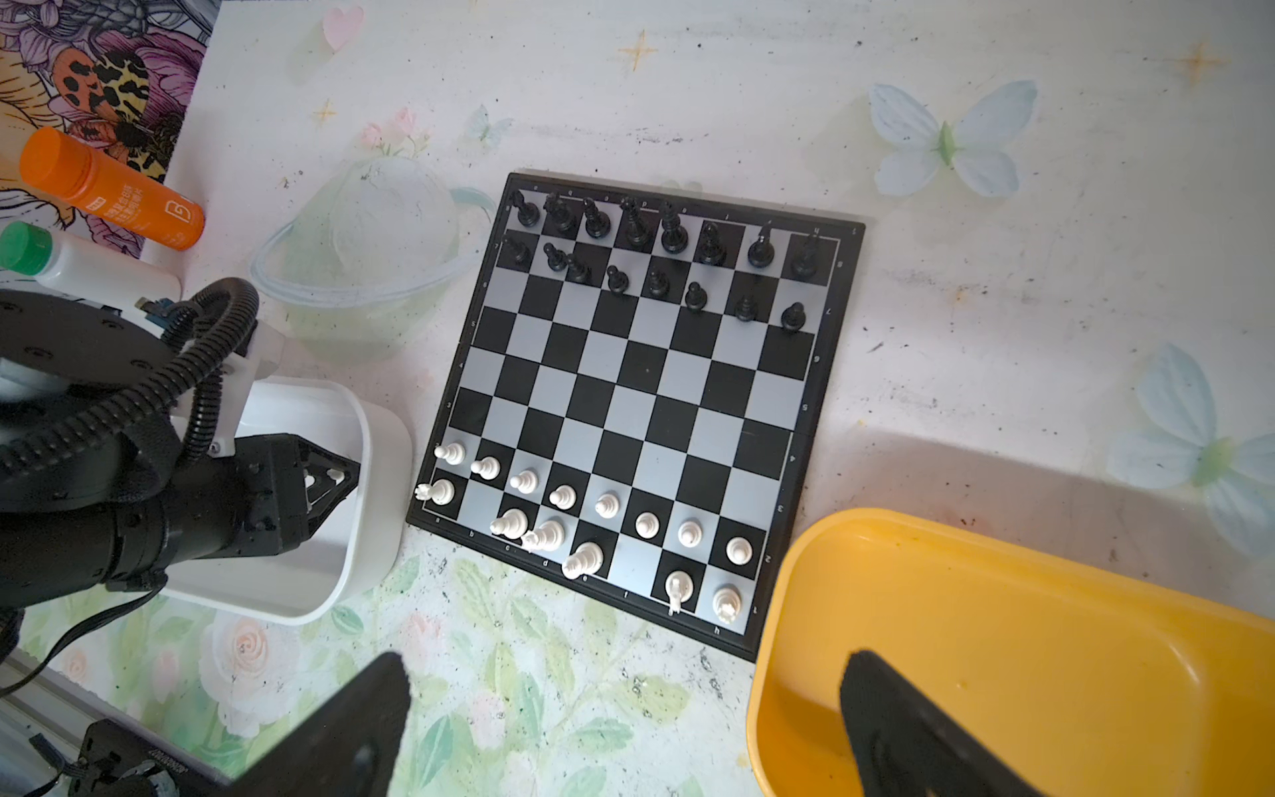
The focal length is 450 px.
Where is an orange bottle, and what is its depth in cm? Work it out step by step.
Position in the image: (99, 192)
Edge pixels: (100, 216), (125, 164)
Span in the image = sqrt((125 - 100)^2 + (216 - 164)^2) = 58 px
True span: about 5.1 cm
Distance = focal length * true span / span in the image = 450 * 5.1 / 58 = 39.6 cm
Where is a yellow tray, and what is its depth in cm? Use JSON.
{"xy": [1109, 679], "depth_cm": 25.5}
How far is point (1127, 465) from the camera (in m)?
0.270
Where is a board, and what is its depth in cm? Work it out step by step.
Position in the image: (653, 402)
Edge pixels: (579, 592), (694, 196)
Span in the image = sqrt((694 - 579)^2 + (592 - 196)^2) = 412 px
True span: about 28.6 cm
Distance = focal length * true span / span in the image = 450 * 28.6 / 412 = 31.2 cm
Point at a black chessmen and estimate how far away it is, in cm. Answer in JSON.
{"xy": [675, 236], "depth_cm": 32.4}
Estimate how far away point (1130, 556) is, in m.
0.264
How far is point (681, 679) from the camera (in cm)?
31.2
